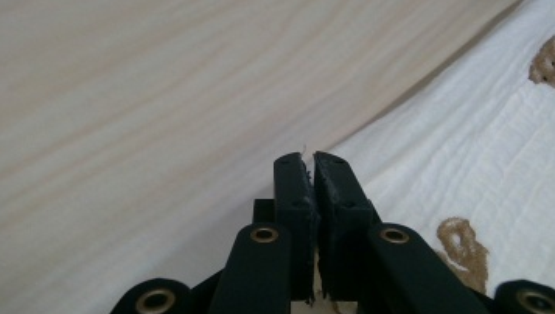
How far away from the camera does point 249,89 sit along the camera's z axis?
0.614ft

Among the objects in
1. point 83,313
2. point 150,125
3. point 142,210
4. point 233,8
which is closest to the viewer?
point 83,313

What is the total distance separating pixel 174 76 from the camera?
0.189 m

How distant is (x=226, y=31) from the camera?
0.693ft

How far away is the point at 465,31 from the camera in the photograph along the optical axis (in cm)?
22.3

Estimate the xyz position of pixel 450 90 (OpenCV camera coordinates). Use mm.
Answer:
(99, -38, 194)

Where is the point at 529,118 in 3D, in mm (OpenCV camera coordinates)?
(140, -21, 185)

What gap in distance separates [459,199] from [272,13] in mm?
159

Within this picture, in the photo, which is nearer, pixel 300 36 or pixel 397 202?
pixel 397 202

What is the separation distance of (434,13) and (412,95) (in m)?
0.083

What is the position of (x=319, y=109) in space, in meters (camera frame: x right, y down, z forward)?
(0.023, -0.025, 0.181)

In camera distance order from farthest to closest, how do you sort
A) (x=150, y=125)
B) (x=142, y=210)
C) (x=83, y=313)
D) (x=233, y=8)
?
(x=233, y=8), (x=150, y=125), (x=142, y=210), (x=83, y=313)

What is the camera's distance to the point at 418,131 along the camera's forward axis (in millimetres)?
177

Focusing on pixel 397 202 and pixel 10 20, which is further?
pixel 10 20

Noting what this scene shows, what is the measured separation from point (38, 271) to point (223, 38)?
153 millimetres

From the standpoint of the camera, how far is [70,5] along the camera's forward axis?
8.61 inches

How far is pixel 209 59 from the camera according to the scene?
0.649ft

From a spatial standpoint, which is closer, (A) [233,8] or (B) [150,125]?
(B) [150,125]

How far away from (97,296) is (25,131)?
9.4 centimetres

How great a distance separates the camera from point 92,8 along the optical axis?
0.218 meters

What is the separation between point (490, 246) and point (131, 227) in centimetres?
15.5

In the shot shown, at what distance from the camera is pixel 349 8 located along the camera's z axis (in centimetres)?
23.0

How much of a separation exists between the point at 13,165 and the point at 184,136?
7.9cm
